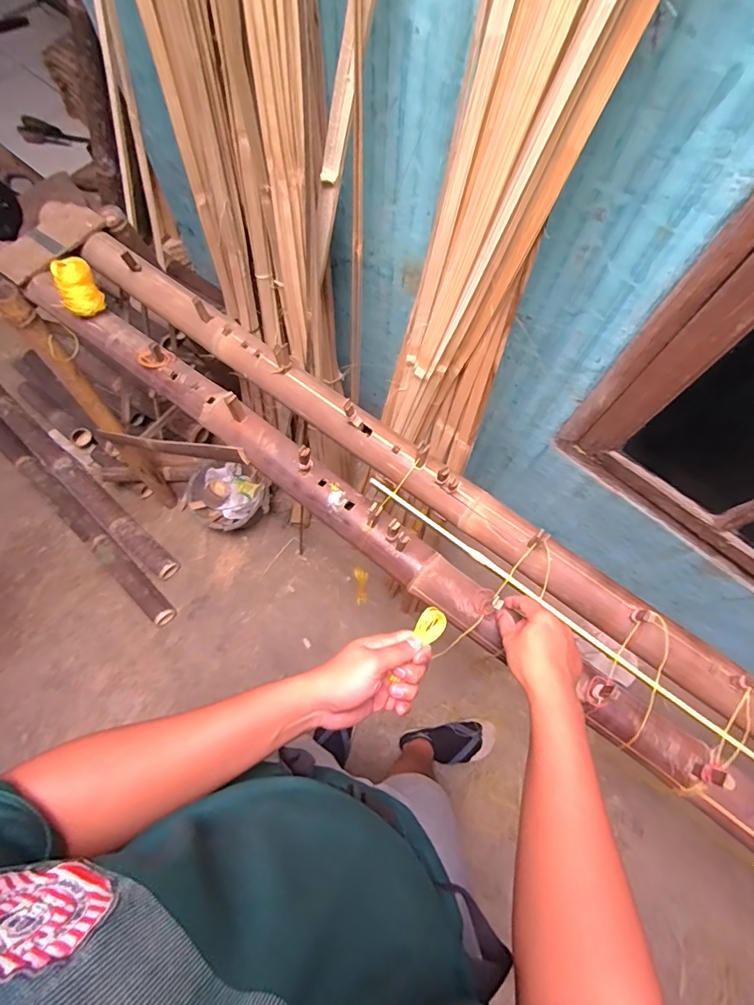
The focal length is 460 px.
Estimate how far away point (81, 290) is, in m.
0.748
